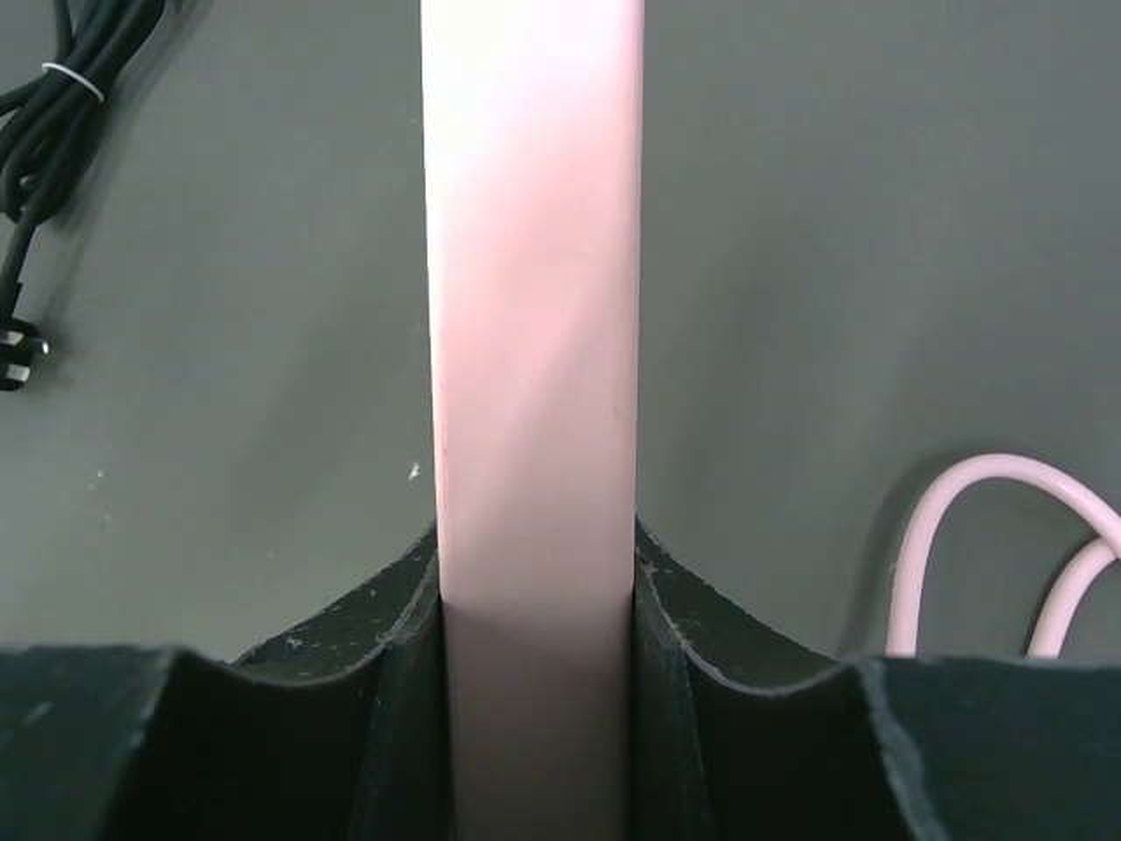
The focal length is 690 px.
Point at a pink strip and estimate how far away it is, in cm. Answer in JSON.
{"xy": [531, 79], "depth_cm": 8.2}
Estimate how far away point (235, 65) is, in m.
0.34
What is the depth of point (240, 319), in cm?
30.6
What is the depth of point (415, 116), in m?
0.31
